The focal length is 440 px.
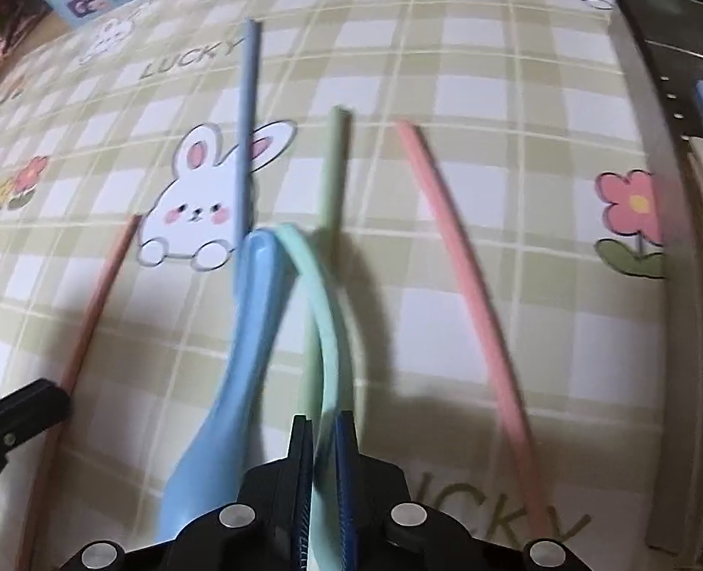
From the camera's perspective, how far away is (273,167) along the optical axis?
0.210 metres

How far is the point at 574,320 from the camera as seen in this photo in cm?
14.7

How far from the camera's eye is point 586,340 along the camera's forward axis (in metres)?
0.143

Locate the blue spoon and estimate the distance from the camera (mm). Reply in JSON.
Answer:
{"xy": [223, 423], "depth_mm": 154}

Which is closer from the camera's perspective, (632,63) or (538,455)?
(538,455)

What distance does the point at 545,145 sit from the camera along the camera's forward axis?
181mm

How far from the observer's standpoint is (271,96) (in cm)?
23.6

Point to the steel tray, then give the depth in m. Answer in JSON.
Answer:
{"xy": [679, 281], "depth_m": 0.124}

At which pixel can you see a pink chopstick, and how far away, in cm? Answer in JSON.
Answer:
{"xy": [472, 295], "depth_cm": 16.0}

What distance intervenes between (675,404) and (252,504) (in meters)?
0.134

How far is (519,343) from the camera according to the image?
0.149 meters

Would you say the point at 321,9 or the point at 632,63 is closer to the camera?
the point at 632,63

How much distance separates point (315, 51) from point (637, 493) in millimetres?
279

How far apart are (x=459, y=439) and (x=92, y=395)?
0.550ft

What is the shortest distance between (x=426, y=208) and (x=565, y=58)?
0.133 metres

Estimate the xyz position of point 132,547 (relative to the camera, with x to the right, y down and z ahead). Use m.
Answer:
(-0.093, 0.111, 0.147)

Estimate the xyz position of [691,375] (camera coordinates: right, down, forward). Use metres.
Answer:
(0.104, 0.024, 0.102)

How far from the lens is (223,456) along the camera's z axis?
0.475 feet

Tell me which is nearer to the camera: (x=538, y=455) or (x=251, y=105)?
(x=538, y=455)

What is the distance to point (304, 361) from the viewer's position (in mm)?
164
